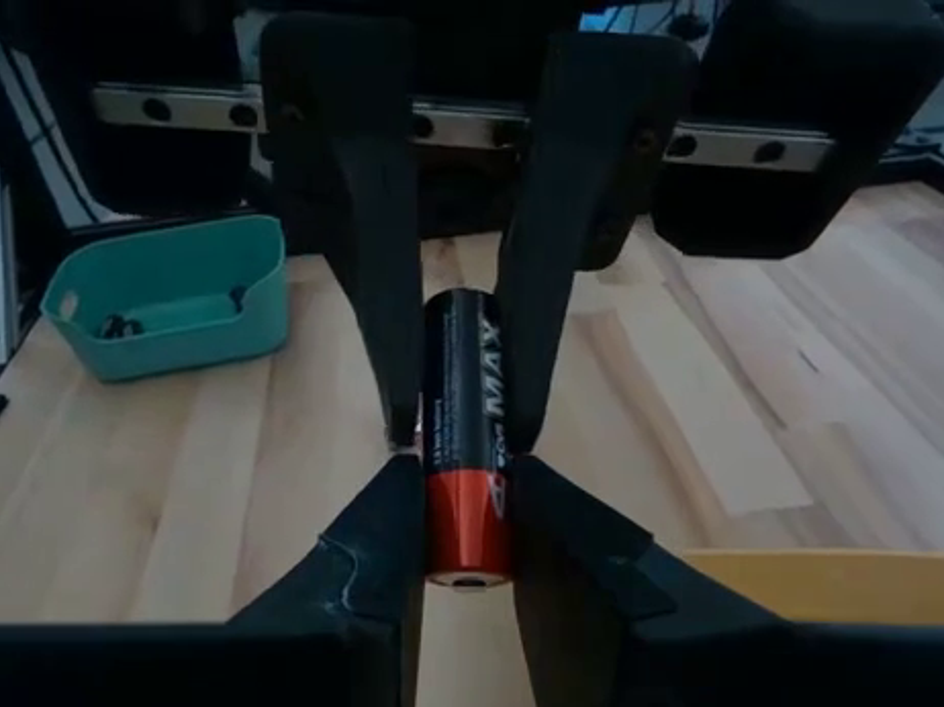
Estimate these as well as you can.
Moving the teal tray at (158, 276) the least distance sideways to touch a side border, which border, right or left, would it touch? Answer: Left
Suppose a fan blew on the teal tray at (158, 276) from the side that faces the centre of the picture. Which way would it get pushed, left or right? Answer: Left
